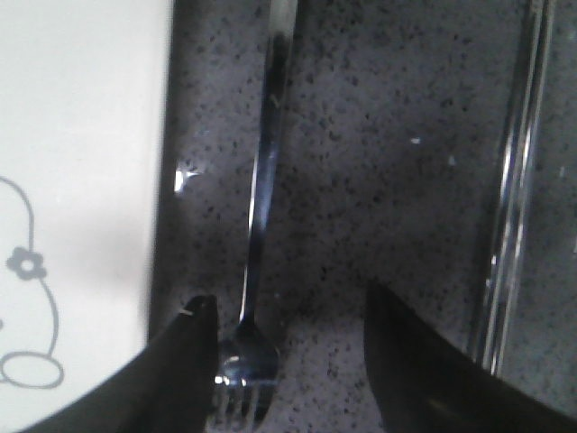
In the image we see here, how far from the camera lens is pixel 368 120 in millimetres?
143

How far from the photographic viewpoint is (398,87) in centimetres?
14.2

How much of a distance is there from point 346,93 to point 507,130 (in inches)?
2.16

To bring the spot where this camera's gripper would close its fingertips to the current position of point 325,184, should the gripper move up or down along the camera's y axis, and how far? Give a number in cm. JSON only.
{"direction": "up", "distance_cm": 3.9}

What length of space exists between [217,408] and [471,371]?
0.179 ft

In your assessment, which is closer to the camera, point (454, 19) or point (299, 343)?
point (454, 19)

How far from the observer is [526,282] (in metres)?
0.160

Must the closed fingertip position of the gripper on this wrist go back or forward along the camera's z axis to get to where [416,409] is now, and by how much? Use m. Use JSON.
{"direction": "back", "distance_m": 0.045}

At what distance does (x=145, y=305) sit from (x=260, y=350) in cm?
4.1

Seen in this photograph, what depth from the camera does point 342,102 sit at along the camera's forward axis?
14.1 cm

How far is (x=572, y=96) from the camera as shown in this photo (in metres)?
0.146

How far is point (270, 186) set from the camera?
145 millimetres

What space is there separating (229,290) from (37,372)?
7.1 centimetres

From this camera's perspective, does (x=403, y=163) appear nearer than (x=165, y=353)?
No

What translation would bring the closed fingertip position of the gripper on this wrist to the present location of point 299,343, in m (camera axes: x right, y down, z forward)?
(0.002, 0.017, 0.043)

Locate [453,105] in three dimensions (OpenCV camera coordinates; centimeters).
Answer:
(5.4, -3.3, 14.4)

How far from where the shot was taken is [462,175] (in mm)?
149

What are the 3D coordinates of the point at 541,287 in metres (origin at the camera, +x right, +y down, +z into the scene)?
(0.092, 0.029, 0.161)

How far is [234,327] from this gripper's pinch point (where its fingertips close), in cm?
4.4

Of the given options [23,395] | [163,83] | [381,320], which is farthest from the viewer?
[23,395]

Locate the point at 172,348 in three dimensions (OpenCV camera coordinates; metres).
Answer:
(-0.022, 0.027, 0.086)

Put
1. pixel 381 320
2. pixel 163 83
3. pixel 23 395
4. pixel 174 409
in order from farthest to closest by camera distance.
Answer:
pixel 23 395
pixel 163 83
pixel 381 320
pixel 174 409

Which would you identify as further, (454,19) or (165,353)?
(454,19)

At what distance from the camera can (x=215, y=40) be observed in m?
0.134

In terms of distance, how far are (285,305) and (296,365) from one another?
2.4 centimetres

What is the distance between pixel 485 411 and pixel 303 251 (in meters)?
0.091

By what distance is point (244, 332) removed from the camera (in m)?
0.154
